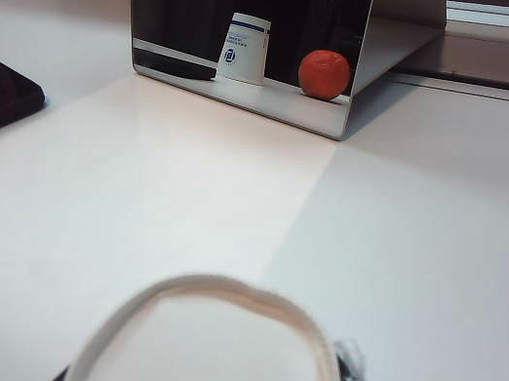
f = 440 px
Query: In a left-right mirrored copy of the photo, which side of the ball is the cup on, right or left?
Options: right | left
Result: right
Query: If a person looks straight into the lens, is the ball on their right side relative to the cup?
Options: yes | no
Result: no
